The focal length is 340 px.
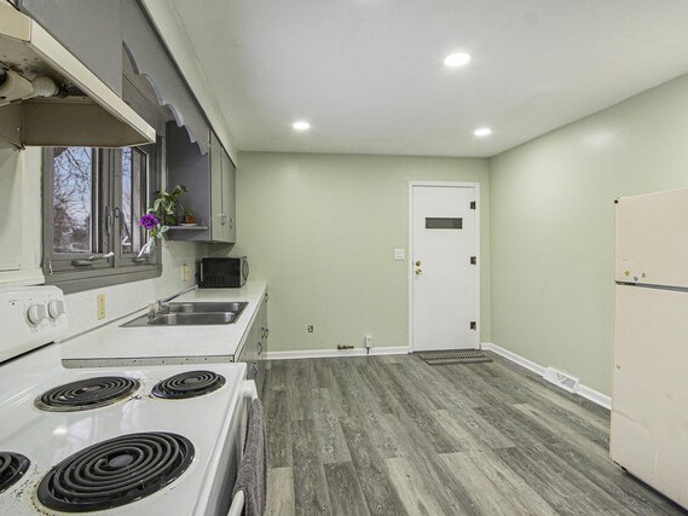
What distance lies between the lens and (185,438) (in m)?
0.69

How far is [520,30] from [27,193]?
2.33 meters

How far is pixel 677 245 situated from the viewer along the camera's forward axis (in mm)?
1730

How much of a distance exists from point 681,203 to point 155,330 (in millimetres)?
2572

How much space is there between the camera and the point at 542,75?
232 centimetres

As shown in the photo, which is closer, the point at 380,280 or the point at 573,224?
the point at 573,224

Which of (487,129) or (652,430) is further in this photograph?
(487,129)

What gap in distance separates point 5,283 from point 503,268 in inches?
168

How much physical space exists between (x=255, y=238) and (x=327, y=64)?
2.26 metres

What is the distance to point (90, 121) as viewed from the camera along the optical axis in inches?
38.7

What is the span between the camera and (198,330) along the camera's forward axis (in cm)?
159

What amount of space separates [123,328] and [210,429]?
3.95 ft

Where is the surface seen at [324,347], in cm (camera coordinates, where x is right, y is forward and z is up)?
(-24, 406, -106)

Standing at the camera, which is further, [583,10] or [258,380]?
[258,380]

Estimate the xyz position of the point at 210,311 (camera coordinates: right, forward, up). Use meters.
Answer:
(-0.93, 2.37, -0.37)

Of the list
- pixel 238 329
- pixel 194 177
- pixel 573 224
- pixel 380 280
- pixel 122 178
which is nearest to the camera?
pixel 238 329

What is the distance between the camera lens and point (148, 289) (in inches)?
85.3

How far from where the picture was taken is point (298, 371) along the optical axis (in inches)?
140

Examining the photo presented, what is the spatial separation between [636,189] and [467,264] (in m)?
1.94

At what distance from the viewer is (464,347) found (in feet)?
14.3

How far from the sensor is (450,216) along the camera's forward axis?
4.32 metres

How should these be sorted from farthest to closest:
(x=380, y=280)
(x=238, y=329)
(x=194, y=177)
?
(x=380, y=280), (x=194, y=177), (x=238, y=329)

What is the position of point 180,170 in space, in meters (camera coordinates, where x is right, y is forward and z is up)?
(-1.28, 2.64, 0.68)
